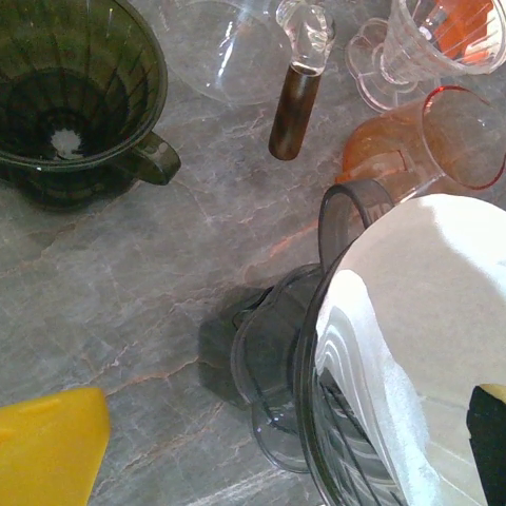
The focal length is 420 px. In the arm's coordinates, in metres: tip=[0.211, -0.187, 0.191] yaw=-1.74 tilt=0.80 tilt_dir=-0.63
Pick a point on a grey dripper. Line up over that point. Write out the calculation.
Grey dripper: pixel (276, 390)
Going straight down, the gripper lands at: (168, 376)
Offset right in the picture ≈ 0.031 m
Offset up in the picture ≈ -0.003 m
Picture right, in the arm's axes = (cos(yaw), sin(yaw)) = (cos(-1.74), sin(-1.74)) = (-0.168, -0.986)
Picture up, in the arm's axes = (-sin(yaw), cos(yaw)) = (0.986, -0.168)
Move = offset right * picture right + offset up * picture up = 0.031 * (-0.168, -0.986) + (-0.003) * (0.986, -0.168) = (-0.008, -0.030) m
Goal = tip + move = (0.211, -0.187) + (-0.008, -0.030) = (0.203, -0.217) m
Distance to move = sqrt((-0.008)^2 + (-0.030)^2) = 0.031 m
Lined up already (within 0.02 m)? 0.031 >= 0.02, so no
